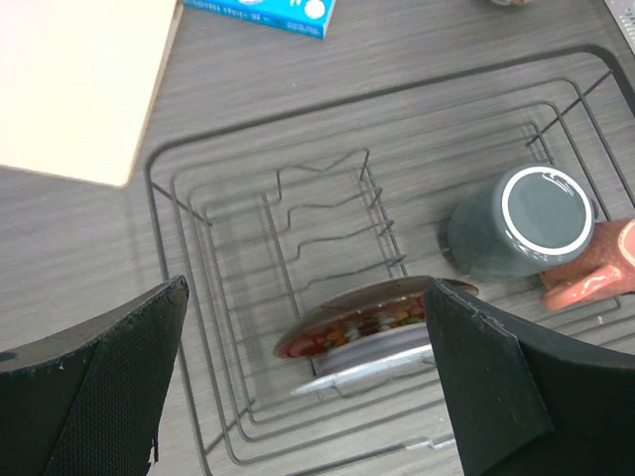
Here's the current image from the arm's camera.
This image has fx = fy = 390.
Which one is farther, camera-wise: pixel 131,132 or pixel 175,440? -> Pixel 131,132.
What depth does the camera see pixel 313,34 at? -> 44.8 cm.
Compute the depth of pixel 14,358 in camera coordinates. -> 7.6 cm.
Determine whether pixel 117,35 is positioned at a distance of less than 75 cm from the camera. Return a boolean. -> True
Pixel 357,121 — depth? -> 42.9 cm.
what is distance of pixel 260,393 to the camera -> 35.6 cm.
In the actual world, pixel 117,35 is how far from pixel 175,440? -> 42.5 cm.
